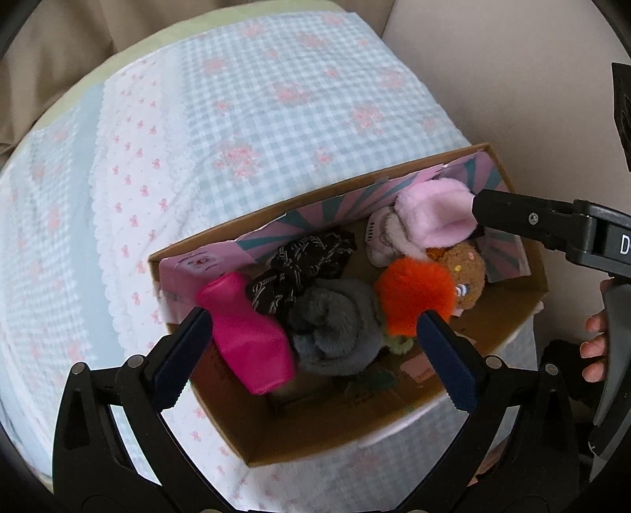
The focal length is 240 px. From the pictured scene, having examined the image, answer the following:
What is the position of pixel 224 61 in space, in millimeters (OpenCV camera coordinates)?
(-165, -331, 321)

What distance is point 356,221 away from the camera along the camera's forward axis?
0.243 metres

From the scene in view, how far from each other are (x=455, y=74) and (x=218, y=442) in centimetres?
73.2

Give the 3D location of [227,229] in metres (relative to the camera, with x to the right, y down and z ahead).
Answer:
(-0.060, -0.011, 0.158)

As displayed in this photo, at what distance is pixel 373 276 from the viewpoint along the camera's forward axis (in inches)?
9.52

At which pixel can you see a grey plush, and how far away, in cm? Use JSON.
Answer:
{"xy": [335, 332], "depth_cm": 17.2}

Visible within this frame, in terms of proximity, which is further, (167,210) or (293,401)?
(167,210)

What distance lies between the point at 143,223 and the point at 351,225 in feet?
0.833

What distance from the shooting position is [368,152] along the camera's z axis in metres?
0.302

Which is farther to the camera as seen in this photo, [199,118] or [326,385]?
[199,118]

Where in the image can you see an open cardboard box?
(316, 196)

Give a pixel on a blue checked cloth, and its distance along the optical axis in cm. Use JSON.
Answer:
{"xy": [256, 118], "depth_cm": 29.7}

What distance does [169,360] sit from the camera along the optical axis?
6.9cm

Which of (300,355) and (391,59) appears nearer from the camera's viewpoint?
(300,355)

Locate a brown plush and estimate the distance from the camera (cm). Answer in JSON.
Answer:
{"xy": [465, 272], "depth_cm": 17.8}

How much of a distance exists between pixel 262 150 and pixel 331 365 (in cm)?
25.5

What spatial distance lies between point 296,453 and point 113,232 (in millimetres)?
328

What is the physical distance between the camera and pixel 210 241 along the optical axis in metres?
0.162

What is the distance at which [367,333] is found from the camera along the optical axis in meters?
0.171

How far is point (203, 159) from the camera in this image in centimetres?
27.7

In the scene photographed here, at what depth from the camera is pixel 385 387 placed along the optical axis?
0.166 m

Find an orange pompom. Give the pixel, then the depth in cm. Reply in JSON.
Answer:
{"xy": [414, 292], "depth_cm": 17.0}
